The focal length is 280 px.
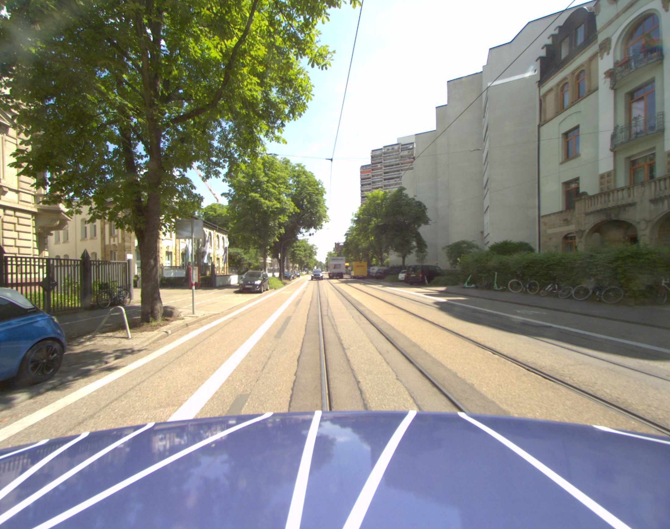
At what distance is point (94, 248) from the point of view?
25958 mm

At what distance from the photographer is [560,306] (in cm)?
1180

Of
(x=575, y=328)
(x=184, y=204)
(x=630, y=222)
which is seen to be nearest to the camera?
(x=575, y=328)

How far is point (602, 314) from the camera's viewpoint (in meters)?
9.84

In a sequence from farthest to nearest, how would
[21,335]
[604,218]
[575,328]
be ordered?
[604,218]
[575,328]
[21,335]

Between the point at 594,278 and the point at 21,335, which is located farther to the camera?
the point at 594,278

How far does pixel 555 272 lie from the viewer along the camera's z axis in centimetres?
1377

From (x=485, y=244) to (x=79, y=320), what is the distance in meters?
36.7

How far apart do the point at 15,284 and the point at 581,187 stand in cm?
2846

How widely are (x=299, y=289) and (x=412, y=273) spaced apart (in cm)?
1091

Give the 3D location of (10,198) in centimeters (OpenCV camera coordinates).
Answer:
(-1563, -315, 1251)

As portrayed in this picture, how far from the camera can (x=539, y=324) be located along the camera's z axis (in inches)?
333

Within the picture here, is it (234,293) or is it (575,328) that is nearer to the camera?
(575,328)

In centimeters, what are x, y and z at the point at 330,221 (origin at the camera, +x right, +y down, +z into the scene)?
(-80, -533, 3512)

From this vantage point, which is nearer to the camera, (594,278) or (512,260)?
(594,278)

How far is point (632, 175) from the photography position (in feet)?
53.7

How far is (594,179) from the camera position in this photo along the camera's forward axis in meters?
18.4

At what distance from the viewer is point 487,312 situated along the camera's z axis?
10778 millimetres

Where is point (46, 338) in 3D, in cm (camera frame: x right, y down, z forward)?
(-440, 113, 394)

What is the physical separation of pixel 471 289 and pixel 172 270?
2351 centimetres

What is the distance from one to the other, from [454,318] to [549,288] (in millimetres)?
8041

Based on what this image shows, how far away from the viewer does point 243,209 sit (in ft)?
80.0

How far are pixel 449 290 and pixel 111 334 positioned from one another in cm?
1975
